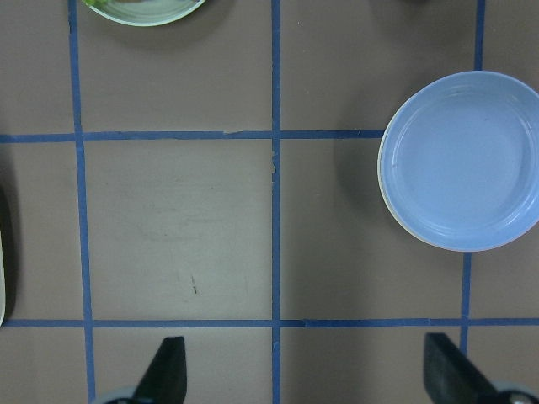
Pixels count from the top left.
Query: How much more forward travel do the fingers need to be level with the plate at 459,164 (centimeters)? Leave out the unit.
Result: 32.5
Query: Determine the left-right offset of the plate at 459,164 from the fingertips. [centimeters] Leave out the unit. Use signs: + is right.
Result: 21.3
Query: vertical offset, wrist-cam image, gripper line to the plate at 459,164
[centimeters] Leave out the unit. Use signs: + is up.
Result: 6.9
